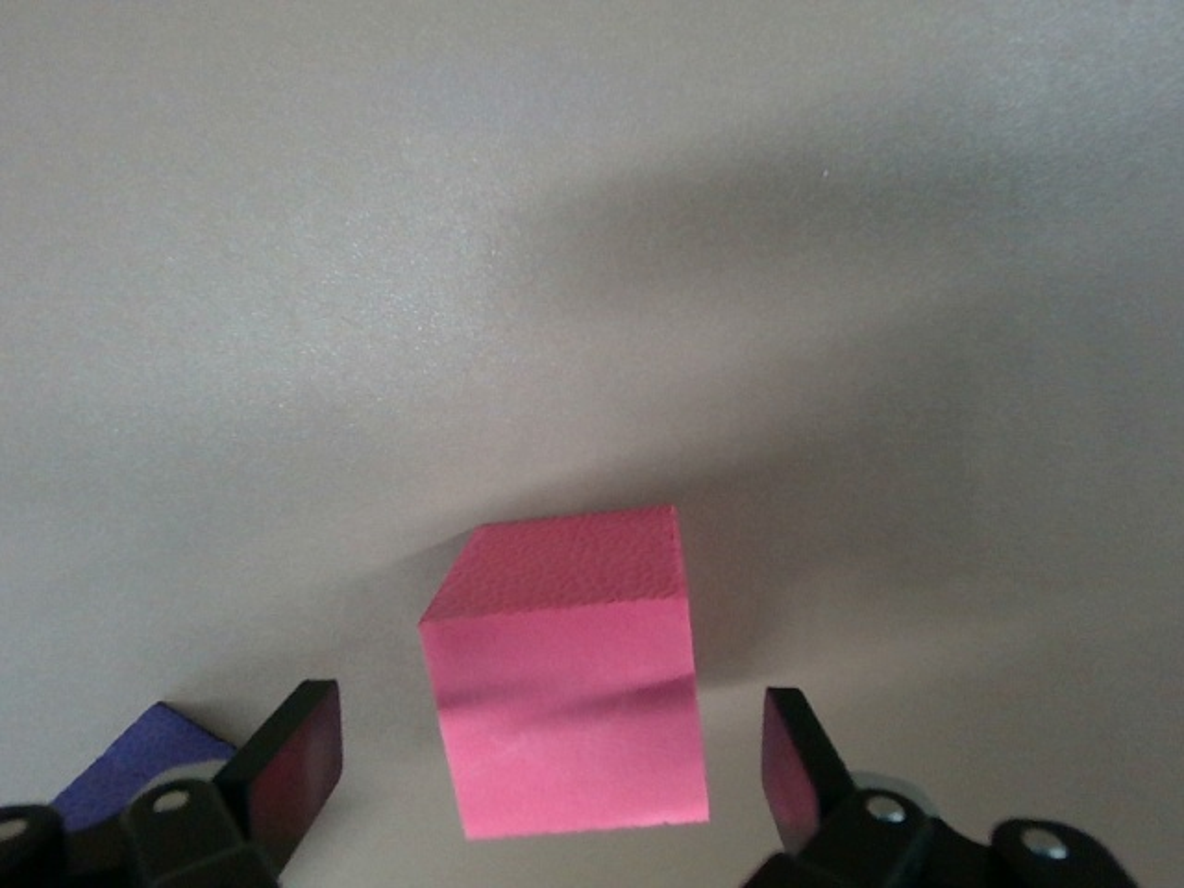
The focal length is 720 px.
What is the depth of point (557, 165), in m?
0.187
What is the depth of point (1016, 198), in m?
0.184
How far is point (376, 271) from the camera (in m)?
0.196
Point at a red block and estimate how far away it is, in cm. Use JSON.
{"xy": [565, 694], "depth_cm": 16.1}
